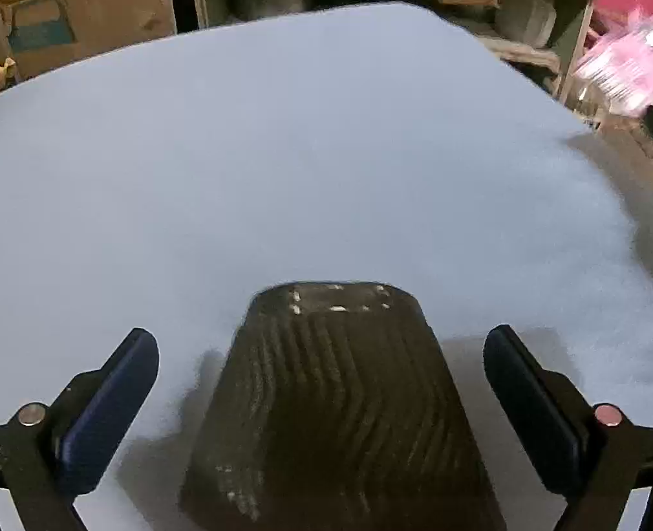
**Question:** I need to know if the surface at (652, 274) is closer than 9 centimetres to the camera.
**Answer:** no

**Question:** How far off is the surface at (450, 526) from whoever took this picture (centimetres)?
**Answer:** 7.4 centimetres

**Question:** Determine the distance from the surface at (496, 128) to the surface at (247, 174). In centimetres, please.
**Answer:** 16.2 centimetres

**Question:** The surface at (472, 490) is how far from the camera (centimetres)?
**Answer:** 7.9 centimetres

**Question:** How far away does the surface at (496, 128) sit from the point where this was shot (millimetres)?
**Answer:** 235 millimetres

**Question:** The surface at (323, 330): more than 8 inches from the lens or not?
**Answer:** no

